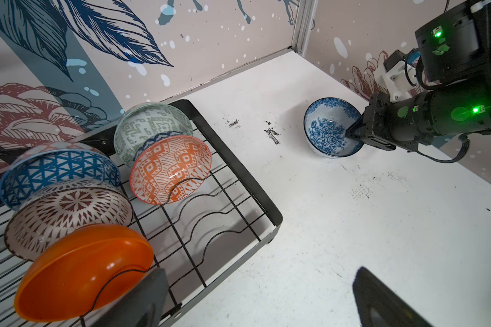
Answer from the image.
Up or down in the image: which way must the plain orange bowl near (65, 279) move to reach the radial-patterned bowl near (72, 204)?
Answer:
up
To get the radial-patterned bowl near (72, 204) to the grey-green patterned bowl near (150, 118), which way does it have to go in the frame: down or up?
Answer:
up
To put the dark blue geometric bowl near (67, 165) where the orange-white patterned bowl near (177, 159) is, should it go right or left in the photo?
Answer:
right
